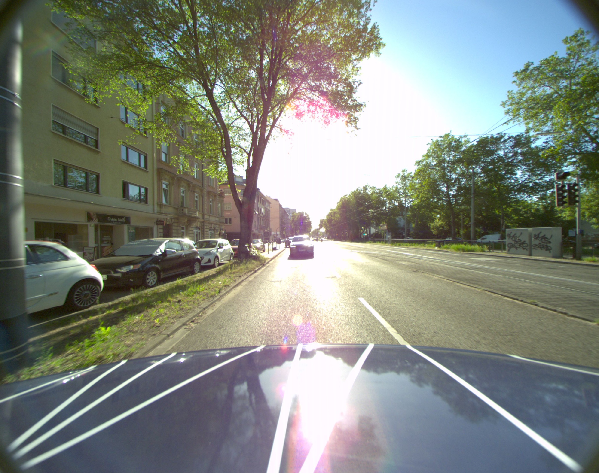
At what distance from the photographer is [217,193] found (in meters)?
29.6

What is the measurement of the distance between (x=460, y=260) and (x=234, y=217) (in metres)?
40.0

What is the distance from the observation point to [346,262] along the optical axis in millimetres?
11504

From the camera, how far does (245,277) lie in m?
8.40

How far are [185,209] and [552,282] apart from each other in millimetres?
24159

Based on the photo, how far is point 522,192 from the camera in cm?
2328

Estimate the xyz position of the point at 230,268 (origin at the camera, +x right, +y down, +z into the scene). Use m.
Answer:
(-3.30, 1.39, 9.84)

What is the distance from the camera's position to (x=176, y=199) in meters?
20.6

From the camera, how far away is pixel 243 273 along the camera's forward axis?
29.0ft

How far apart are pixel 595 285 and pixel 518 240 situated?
9.19 m

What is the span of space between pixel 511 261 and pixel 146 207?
80.3 ft

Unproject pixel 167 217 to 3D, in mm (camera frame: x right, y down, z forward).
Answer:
(-10895, -1774, 17260)

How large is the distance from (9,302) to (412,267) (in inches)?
432

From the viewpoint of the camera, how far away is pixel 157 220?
1785 cm

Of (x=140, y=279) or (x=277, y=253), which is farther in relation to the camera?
(x=277, y=253)

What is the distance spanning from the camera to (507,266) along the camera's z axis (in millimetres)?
9232

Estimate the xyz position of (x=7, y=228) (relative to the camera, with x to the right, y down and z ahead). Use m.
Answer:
(-3.20, -0.11, 2.30)

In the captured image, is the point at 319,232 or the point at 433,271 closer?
the point at 433,271

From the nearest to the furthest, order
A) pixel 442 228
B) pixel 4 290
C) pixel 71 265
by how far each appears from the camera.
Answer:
pixel 4 290 → pixel 71 265 → pixel 442 228

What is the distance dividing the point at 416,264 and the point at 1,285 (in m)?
12.0

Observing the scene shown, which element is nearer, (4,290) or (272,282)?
(4,290)

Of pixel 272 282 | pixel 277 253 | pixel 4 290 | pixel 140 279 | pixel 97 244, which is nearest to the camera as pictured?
pixel 4 290

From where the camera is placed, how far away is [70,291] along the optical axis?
4.22 meters
